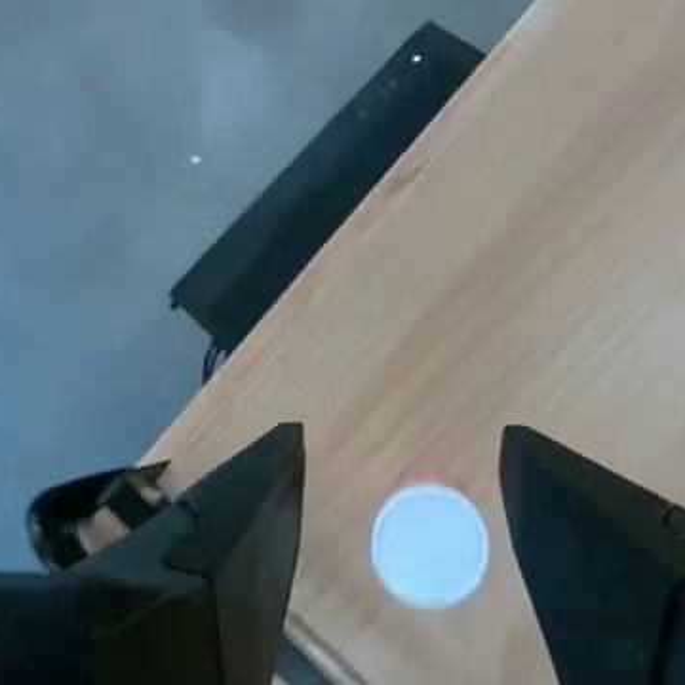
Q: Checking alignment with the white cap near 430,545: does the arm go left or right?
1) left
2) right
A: 2
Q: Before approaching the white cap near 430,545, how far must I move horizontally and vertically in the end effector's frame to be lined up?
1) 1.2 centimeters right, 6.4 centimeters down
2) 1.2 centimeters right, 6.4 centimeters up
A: 1
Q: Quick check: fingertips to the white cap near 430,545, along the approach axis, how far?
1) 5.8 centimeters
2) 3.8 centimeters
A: 1
